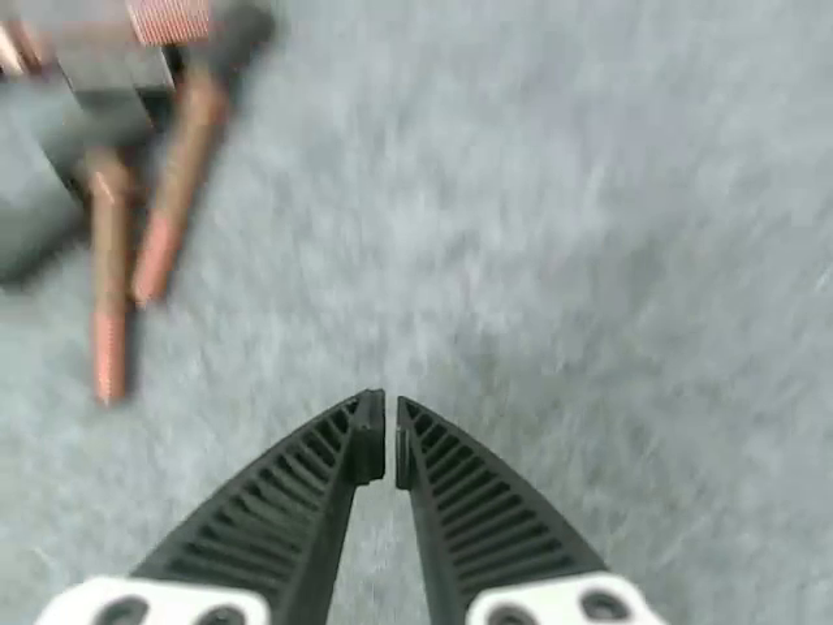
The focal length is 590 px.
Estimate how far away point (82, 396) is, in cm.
17.8
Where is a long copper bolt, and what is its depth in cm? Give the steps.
Pixel: (111, 181)
Opposite edges: (109, 151), (116, 399)
Size in pixels = √((116 - 109)² + (399 - 151)²) = 248 px
True size ≈ 7.9 cm
Distance = focal length × true size / size in pixels = 590 × 7.9 / 248 = 18.8 cm
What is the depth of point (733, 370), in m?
0.188
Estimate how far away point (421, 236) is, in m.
0.198
